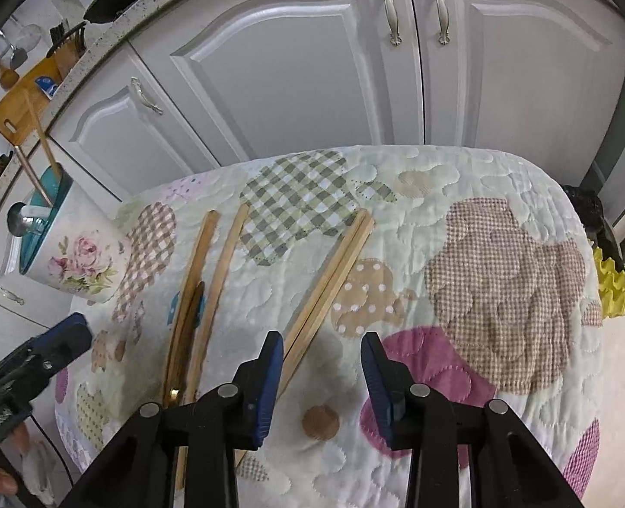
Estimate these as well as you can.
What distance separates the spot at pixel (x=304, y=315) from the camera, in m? Close to 0.163 meters.
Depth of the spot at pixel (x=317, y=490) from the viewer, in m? Depth: 0.107 meters.
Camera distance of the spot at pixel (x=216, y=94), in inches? I'd say 15.9 inches.
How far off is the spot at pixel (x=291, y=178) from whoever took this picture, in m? 0.223 meters or so.
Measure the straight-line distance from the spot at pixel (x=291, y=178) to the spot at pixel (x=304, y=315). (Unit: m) They're about 0.120 meters apart.
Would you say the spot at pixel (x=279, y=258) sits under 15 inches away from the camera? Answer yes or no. Yes
